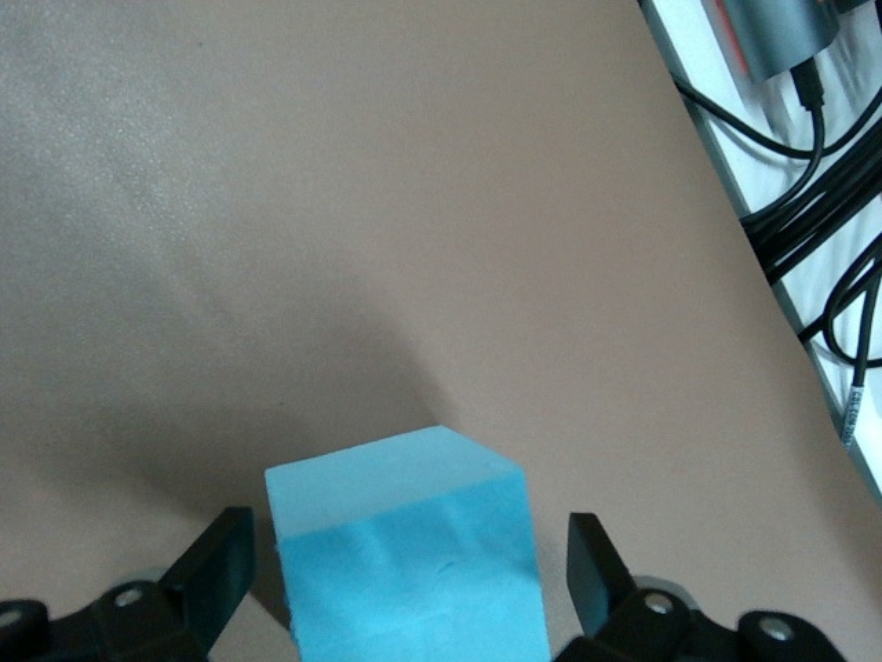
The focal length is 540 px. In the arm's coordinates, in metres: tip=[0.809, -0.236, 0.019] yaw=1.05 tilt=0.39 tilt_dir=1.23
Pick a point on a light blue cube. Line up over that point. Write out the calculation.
Light blue cube: pixel (403, 550)
Going straight down, the gripper lands at: (411, 539)
Error right in the picture ≈ -0.014 m
Error up in the picture ≈ 0.015 m (measured in the arm's xy plane; from this camera angle, the point appears below the landing spot)
Picture right, in the arm's axes = (cos(yaw), sin(yaw)) = (cos(1.05), sin(1.05)) = (0.498, 0.867)
Picture up, in the arm's axes = (-sin(yaw), cos(yaw)) = (-0.867, 0.498)
Move = error right × picture right + error up × picture up = -0.014 × (0.498, 0.867) + 0.015 × (-0.867, 0.498) = (-0.020, -0.005) m
Goal = tip + move = (0.809, -0.236) + (-0.020, -0.005) = (0.789, -0.241) m
Distance to move = √((-0.020)² + (-0.005)²) = 0.021 m
Lined up before the move (within 0.02 m)? 0.021 ≥ 0.02, so no
